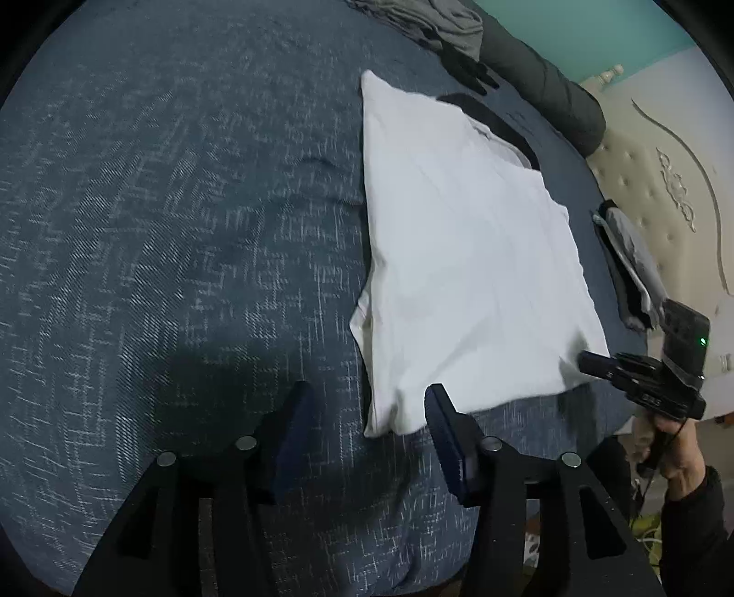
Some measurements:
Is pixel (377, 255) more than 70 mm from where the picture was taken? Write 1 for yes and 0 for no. 1
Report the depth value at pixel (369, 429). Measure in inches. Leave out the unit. 5.2
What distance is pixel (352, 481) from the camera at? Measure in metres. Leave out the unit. 0.123
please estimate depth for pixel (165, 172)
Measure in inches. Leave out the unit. 4.1
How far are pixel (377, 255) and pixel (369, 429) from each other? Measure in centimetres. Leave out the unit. 9.3
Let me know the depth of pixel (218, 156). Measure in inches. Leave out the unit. 4.8
